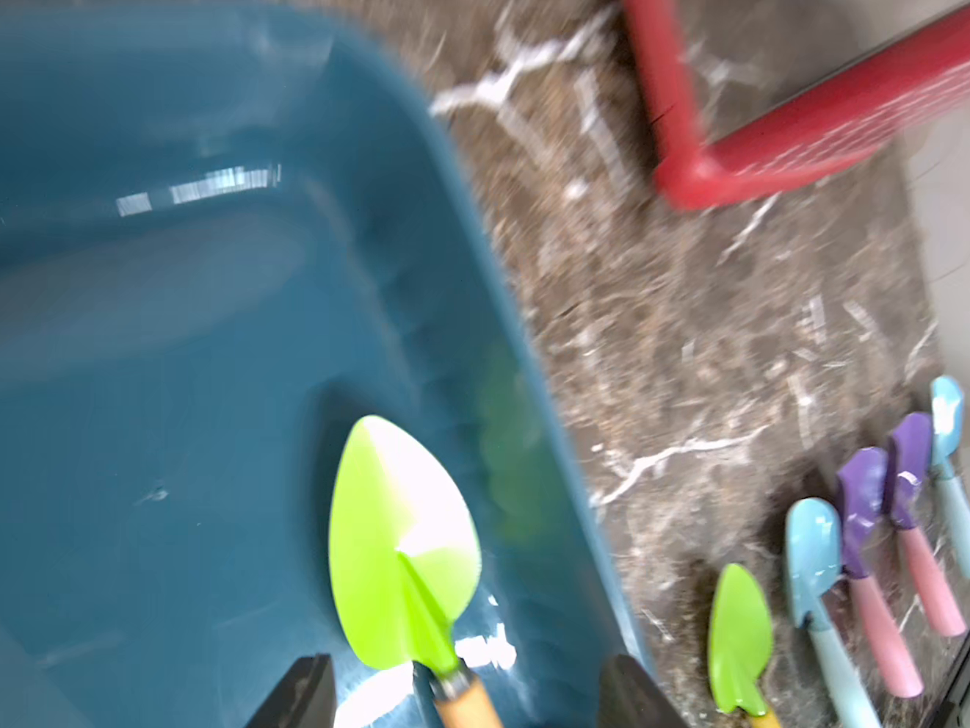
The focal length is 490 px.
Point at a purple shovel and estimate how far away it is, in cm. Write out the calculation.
Position in the image: (913, 438)
Endpoints: (902, 421), (937, 631)
Size in the image = sqrt((937 - 902)**2 + (631 - 421)**2) = 213 px
Physical size ~ 19.9 cm
Depth = focal length * physical size / size in the image = 490 * 19.9 / 213 = 45.8 cm
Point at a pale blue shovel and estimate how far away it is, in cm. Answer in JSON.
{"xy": [815, 530], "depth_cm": 37.3}
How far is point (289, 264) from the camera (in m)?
0.20
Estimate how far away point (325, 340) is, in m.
0.21
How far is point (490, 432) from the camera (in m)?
0.21
